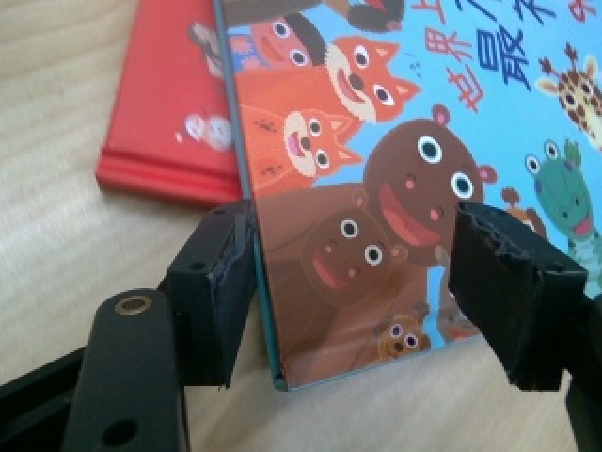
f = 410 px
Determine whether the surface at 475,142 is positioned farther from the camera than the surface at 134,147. yep
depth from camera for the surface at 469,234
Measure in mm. 89
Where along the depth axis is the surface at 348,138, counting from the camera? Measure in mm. 113
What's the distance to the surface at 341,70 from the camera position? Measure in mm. 118
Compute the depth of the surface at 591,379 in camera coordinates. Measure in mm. 62
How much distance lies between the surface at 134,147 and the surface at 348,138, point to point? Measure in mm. 57
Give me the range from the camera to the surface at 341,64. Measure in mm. 119
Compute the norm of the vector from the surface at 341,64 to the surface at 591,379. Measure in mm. 97
